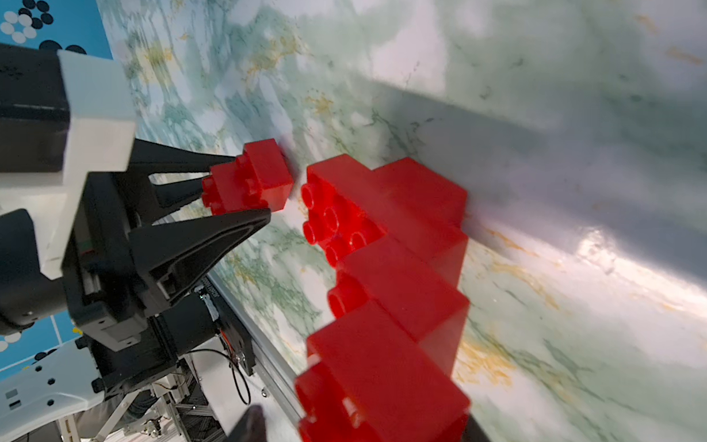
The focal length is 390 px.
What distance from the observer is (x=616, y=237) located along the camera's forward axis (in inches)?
4.14

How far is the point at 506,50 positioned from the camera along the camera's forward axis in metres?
0.11

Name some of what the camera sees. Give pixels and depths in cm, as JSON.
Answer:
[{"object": "single brick", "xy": [250, 175], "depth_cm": 22.3}]

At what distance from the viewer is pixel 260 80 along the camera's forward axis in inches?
8.38

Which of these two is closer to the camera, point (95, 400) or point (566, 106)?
point (566, 106)

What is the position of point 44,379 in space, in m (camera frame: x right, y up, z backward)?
(-0.320, -0.152, -0.396)

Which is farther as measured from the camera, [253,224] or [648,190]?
[253,224]

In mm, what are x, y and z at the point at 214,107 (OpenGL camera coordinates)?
(-99, 76, -272)

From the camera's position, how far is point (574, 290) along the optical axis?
119 mm

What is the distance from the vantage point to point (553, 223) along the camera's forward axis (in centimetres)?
11.6

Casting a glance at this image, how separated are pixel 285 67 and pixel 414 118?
0.08 metres

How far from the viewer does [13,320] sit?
0.620 ft

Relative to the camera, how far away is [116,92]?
5.22 inches

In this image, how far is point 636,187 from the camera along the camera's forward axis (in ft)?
0.32

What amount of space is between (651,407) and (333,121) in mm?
147

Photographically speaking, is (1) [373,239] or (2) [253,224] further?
(2) [253,224]

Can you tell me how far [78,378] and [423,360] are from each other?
465 mm

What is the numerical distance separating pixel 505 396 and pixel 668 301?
7.4 centimetres
